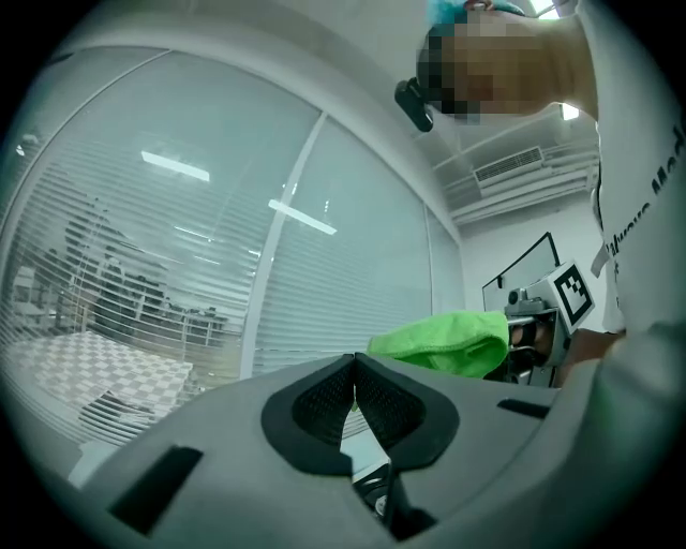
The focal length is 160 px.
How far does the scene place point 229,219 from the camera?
1.304 feet

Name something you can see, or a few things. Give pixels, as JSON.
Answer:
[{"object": "cloth", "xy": [450, 342]}]

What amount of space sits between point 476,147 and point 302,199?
2.26 metres

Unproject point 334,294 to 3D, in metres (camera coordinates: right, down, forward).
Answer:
(-0.048, 0.075, 0.593)

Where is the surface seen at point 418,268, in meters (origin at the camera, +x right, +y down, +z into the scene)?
(0.474, -0.037, 1.033)

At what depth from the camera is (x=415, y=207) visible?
3.904 ft

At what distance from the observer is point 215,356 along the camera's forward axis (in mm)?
321

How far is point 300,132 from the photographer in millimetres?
608

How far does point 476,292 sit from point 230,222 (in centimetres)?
238.9

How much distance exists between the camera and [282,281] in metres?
0.48

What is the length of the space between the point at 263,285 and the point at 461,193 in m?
2.70

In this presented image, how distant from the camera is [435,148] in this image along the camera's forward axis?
161.2 centimetres

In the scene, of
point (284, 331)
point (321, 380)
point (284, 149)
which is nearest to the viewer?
point (321, 380)

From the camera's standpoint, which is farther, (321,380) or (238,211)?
(238,211)

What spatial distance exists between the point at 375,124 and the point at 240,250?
1.48 metres

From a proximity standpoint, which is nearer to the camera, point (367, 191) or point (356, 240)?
point (356, 240)

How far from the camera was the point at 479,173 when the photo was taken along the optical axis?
4.508 ft

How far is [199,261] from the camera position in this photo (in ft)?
1.10
